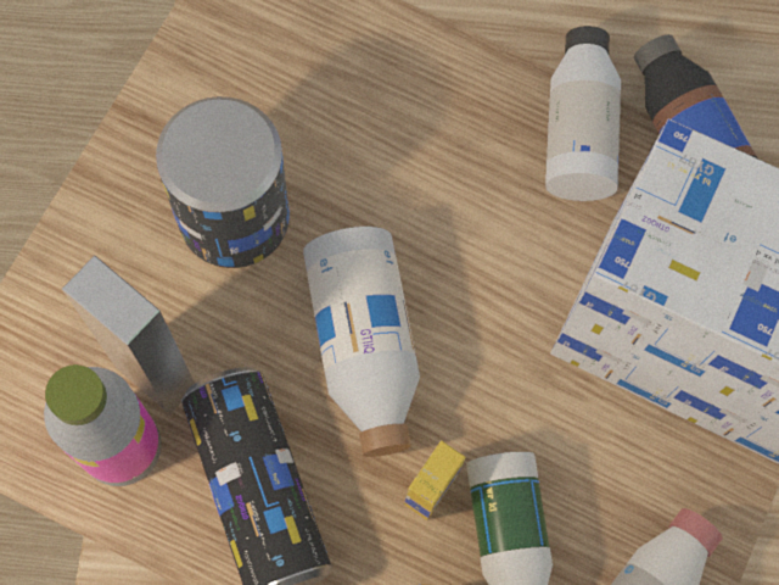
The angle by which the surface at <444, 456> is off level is 0 deg.
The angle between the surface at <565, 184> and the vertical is 0 deg.
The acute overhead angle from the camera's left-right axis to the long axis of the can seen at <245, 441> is 69 deg.
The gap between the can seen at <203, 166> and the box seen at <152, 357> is 7 centimetres.
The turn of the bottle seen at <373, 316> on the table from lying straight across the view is 79 deg.
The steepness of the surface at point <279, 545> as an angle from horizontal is 3 deg.
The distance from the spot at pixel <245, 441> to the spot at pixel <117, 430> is 9 centimetres.
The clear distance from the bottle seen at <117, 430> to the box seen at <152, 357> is 1 centimetre.
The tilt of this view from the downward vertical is 18 deg.
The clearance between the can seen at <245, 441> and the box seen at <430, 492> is 6 centimetres.
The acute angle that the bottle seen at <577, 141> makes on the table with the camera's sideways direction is 85 deg.
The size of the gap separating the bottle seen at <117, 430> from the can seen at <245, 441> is 2 centimetres.
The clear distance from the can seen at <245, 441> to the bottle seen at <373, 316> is 3 centimetres.
